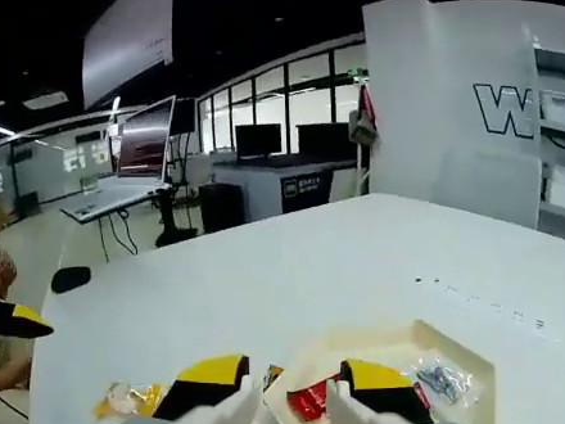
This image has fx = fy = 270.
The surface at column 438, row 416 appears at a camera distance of 15.6 cm.
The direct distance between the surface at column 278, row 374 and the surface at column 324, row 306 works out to 14.6 cm.
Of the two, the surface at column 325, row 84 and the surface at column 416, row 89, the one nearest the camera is the surface at column 416, row 89.
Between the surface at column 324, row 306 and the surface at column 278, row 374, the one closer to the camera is the surface at column 278, row 374.
